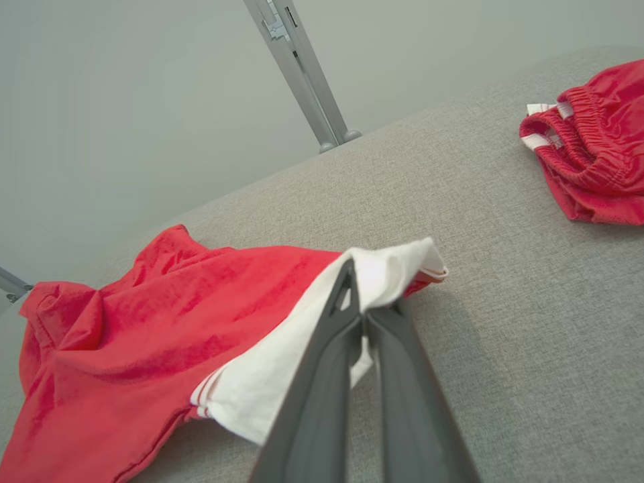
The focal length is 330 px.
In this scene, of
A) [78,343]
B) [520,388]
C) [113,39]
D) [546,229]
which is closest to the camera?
[520,388]

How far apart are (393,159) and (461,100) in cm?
12.9

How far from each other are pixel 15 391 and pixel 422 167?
0.49m

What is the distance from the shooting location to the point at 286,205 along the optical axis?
1.228 feet

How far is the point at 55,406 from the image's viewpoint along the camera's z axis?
28.2 cm

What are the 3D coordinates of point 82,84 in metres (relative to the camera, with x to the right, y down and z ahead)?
(-0.409, -0.268, 0.583)

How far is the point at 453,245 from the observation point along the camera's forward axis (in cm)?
23.8

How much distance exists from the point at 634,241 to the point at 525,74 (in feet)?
0.92

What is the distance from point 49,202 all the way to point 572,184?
3.109 ft

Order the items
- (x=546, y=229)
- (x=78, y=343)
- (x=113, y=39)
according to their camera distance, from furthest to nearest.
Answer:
(x=113, y=39), (x=78, y=343), (x=546, y=229)

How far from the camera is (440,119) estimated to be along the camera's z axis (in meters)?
0.37

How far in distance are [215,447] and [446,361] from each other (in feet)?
0.53

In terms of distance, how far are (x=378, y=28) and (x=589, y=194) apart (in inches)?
19.95

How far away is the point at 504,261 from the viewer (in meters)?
0.21

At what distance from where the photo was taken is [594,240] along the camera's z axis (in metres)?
0.20

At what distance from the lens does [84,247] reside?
0.87 meters

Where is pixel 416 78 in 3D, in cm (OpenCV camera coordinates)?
(18.5, -32.0, 62.8)

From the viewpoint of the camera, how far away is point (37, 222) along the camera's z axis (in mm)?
798

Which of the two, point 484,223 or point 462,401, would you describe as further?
point 484,223

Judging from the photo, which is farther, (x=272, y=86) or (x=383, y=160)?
(x=272, y=86)

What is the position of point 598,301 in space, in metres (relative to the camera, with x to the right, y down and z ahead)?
(0.159, 0.035, 0.173)

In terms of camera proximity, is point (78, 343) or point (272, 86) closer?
point (78, 343)

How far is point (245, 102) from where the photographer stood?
635 millimetres
